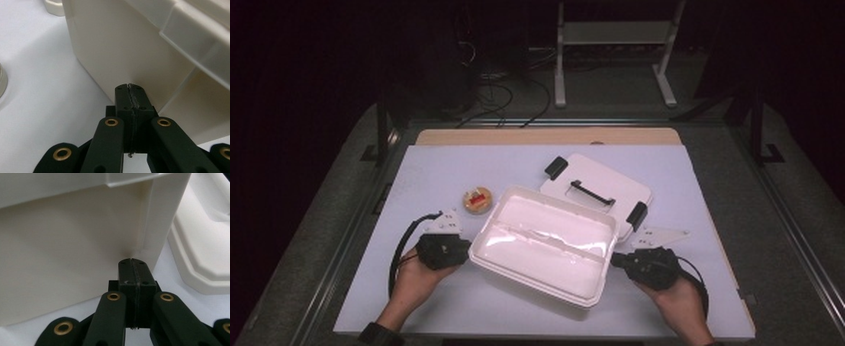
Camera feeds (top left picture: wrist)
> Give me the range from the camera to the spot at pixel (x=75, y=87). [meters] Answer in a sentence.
The spot at pixel (x=75, y=87) has a depth from the camera of 0.175 m.
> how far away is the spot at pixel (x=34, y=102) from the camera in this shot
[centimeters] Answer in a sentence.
Along the camera's viewing axis, the spot at pixel (x=34, y=102) is 16.2 cm out.
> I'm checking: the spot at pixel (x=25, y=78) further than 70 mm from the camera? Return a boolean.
true
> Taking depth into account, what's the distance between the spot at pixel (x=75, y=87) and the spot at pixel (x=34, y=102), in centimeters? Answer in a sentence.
The direct distance between the spot at pixel (x=75, y=87) and the spot at pixel (x=34, y=102) works out to 4.6 cm.
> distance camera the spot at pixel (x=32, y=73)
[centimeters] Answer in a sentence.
The spot at pixel (x=32, y=73) is at a depth of 17.9 cm.
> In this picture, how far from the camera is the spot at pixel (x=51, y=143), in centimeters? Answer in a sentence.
From the lens, the spot at pixel (x=51, y=143) is about 14.2 cm away.
